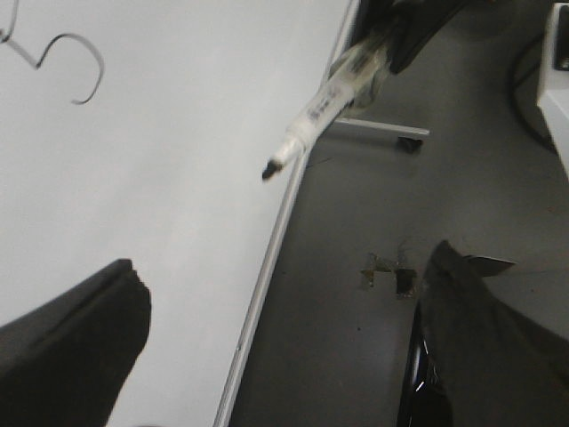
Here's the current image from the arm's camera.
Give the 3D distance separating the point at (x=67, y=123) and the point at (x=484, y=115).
120.3 centimetres.

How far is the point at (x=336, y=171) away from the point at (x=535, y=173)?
53.2 centimetres.

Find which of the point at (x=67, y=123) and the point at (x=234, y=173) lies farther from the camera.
The point at (x=234, y=173).

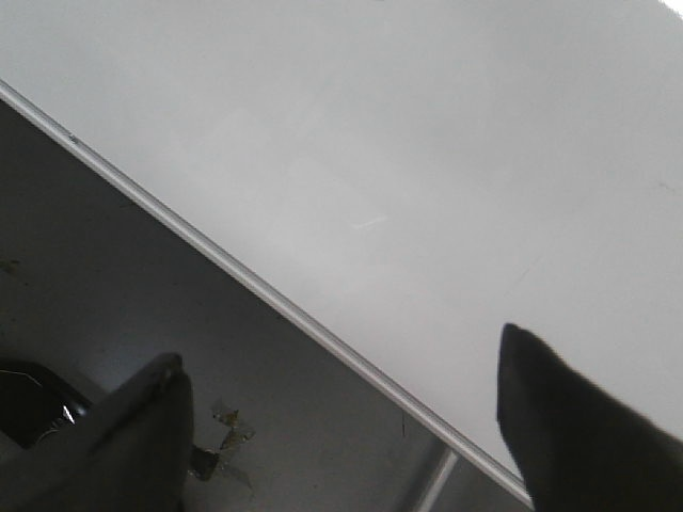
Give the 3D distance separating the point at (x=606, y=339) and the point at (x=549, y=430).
29.3 centimetres.

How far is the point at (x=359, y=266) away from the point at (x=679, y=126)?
21.6 centimetres.

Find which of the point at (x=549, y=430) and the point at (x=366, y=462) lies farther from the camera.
The point at (x=366, y=462).

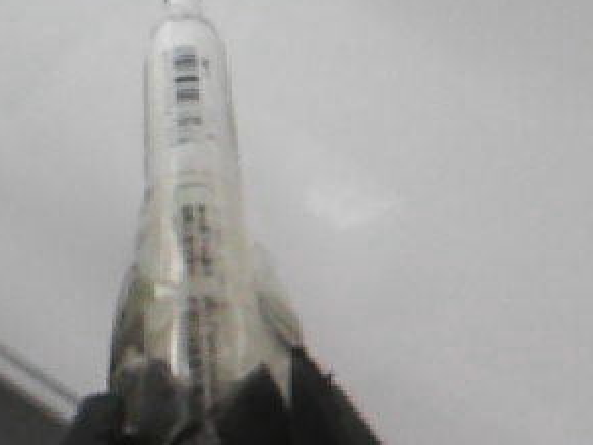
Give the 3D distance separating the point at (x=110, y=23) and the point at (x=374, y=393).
16.7 centimetres.

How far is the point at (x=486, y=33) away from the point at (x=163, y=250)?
19.3 centimetres.

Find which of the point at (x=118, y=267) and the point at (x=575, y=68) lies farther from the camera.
The point at (x=118, y=267).

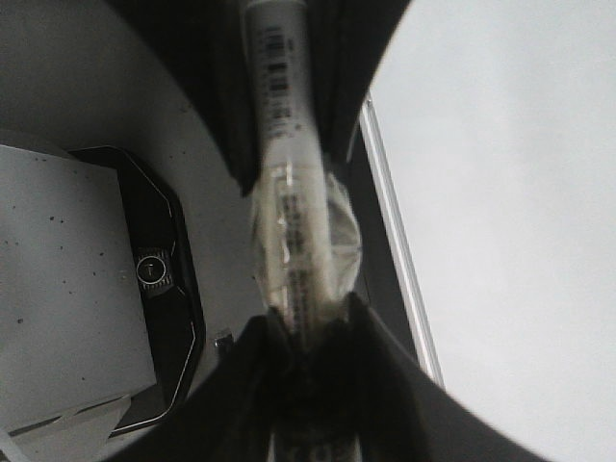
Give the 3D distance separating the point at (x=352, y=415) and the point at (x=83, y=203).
68.3 centimetres.

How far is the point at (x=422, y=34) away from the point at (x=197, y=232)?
76.1 centimetres.

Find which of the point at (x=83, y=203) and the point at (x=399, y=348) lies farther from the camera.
The point at (x=83, y=203).

